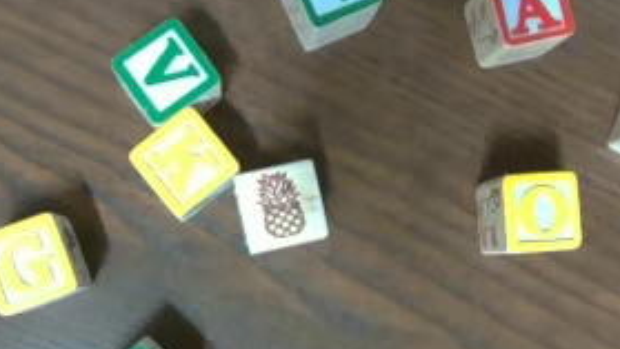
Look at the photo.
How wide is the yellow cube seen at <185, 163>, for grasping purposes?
roughly 1.2 in
